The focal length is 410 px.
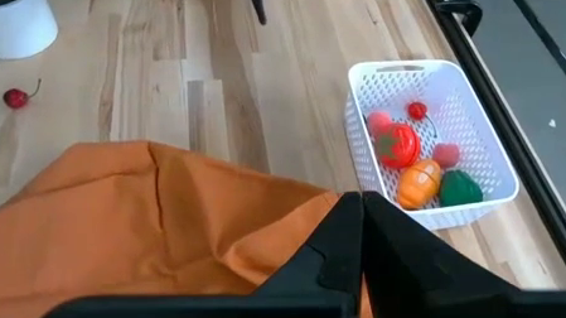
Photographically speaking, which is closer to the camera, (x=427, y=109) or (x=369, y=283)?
(x=369, y=283)

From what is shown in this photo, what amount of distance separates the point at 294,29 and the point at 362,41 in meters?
0.105

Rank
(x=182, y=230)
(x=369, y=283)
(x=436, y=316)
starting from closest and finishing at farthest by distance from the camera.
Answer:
1. (x=436, y=316)
2. (x=369, y=283)
3. (x=182, y=230)

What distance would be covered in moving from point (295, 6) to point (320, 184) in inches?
12.51

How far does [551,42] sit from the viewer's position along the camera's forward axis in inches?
78.36

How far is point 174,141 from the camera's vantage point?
49.4 cm

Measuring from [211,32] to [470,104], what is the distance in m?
0.370

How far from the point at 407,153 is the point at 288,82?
0.195 metres

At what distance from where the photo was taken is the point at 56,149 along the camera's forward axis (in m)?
0.478

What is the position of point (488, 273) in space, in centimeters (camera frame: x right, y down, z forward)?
(3.3, 1.8, 6.3)

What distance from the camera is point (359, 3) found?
663 millimetres

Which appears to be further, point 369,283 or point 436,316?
point 369,283

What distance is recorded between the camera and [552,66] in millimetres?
1894

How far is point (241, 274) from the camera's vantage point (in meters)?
0.376

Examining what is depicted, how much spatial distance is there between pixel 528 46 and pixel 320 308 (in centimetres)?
237.5

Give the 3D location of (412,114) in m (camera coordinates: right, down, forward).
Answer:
(0.172, -0.059, 0.527)

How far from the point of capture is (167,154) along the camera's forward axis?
0.453 metres

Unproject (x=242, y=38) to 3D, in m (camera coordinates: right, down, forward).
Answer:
(-0.057, -0.174, 0.596)

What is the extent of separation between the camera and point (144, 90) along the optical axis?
20.90 inches

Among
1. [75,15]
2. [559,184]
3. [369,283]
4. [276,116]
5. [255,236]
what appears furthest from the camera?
[559,184]

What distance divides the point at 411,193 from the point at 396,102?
0.140m

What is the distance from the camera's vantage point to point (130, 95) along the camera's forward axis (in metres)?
0.526

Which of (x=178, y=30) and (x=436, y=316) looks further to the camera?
(x=178, y=30)
